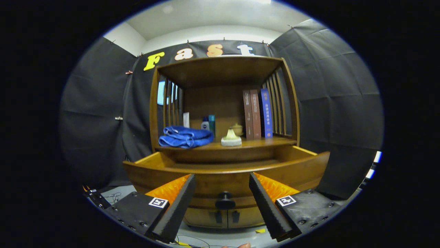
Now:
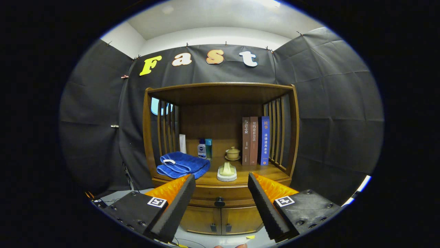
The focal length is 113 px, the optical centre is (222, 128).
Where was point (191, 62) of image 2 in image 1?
[193, 56]
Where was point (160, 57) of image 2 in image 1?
[163, 53]
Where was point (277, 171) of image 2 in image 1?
[283, 139]
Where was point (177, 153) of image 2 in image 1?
[180, 127]
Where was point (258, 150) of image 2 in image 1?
[261, 122]
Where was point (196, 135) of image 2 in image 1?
[199, 116]
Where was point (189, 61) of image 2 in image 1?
[191, 55]
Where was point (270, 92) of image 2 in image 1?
[265, 66]
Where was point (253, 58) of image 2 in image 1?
[250, 51]
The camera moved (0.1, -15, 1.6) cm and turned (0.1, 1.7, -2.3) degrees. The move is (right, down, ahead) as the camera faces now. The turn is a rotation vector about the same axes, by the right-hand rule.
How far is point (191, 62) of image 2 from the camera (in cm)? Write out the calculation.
In image 1: (193, 56)
Lens distortion: too large to triangulate
Depth by eye ~ 101.0 cm
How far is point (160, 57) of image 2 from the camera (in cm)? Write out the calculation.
In image 1: (163, 53)
Lens distortion: too large to triangulate
Depth by eye ~ 96.9 cm
